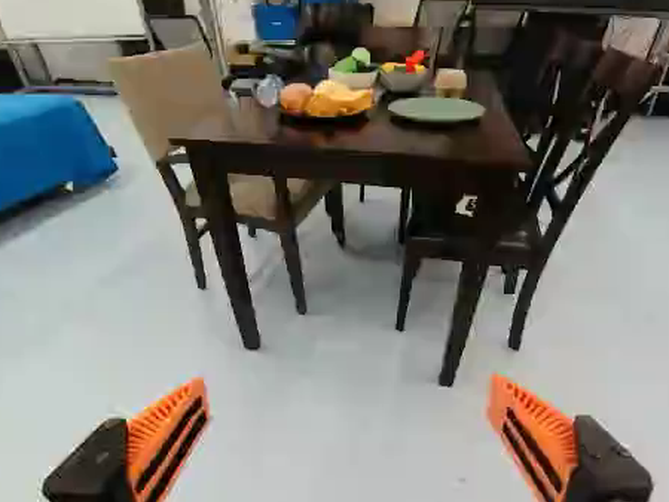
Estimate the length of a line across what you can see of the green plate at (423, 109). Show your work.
Actual size ≈ 24.6 cm
Endpoints: (388, 107), (483, 113)
Size in the image = √((483 - 388)² + (113 - 107)²) = 95 px
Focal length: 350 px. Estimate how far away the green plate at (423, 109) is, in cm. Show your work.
Distance from the camera = focal length × actual size / size in the image = 350 × 24.6 / 95 = 90.6 cm
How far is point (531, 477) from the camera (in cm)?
13.9
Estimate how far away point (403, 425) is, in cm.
101.1
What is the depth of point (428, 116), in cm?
86.7
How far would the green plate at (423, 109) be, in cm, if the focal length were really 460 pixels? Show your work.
Distance from the camera = focal length × actual size / size in the image = 460 × 24.6 / 95 = 119.1 cm
